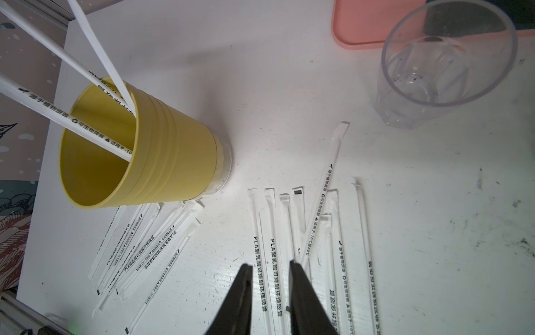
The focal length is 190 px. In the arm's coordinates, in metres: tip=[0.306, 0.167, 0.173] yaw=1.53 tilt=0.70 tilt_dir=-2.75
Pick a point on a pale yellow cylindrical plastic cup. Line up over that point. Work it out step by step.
Pale yellow cylindrical plastic cup: pixel (177, 168)
Going straight down, the gripper lands at: (310, 228)
Gap right in the image ≈ -0.120 m
Gap up in the image ≈ 0.062 m
Image right, in the arm's axes = (cos(yaw), sin(yaw)) = (cos(1.53), sin(1.53)) = (0.041, 0.999)
Image up, in the arm's axes = (-sin(yaw), cos(yaw)) = (-0.999, 0.041)
Move = gap right × image right + gap up × image up = -0.120 × (0.041, 0.999) + 0.062 × (-0.999, 0.041) = (-0.067, -0.117) m
Goal = tip + move = (0.306, 0.167) + (-0.067, -0.117) = (0.239, 0.050) m
Distance to move = √((-0.067)² + (-0.117)²) = 0.135 m
Lined up before moving (within 0.02 m)? 0.135 ≥ 0.02, so no
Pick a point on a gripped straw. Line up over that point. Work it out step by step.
Gripped straw: pixel (45, 107)
Going straight down, the gripper lands at: (310, 228)
Gap right in the image ≈ -0.220 m
Gap up in the image ≈ 0.111 m
Image right, in the arm's axes = (cos(yaw), sin(yaw)) = (cos(1.53), sin(1.53)) = (0.041, 0.999)
Image up, in the arm's axes = (-sin(yaw), cos(yaw)) = (-0.999, 0.041)
Move = gap right × image right + gap up × image up = -0.220 × (0.041, 0.999) + 0.111 × (-0.999, 0.041) = (-0.120, -0.215) m
Goal = tip + move = (0.306, 0.167) + (-0.120, -0.215) = (0.186, -0.048) m
Distance to move = √((-0.120)² + (-0.215)²) = 0.246 m
Lined up before moving (within 0.02 m)? 0.246 ≥ 0.02, so no
